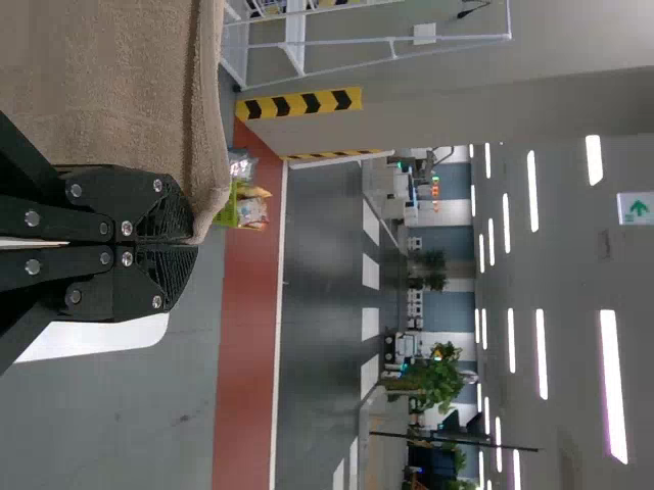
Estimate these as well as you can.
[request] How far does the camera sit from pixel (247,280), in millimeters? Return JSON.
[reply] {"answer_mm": 2646}
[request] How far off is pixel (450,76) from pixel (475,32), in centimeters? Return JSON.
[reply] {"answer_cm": 28.7}
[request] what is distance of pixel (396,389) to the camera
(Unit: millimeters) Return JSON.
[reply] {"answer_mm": 8275}
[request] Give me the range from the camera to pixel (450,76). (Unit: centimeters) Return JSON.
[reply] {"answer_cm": 217.9}
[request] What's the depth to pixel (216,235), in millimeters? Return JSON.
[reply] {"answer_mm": 2279}
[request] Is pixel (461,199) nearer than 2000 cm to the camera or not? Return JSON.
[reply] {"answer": true}
